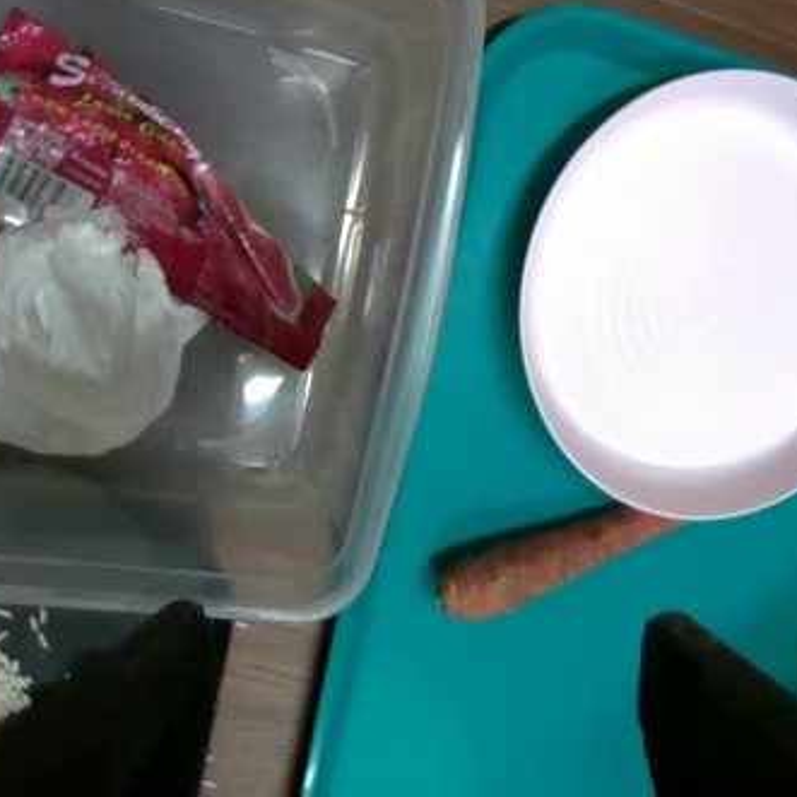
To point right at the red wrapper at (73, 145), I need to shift twelve centimetres to the left and two centimetres up.
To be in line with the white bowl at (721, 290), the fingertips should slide thirteen centimetres to the right.
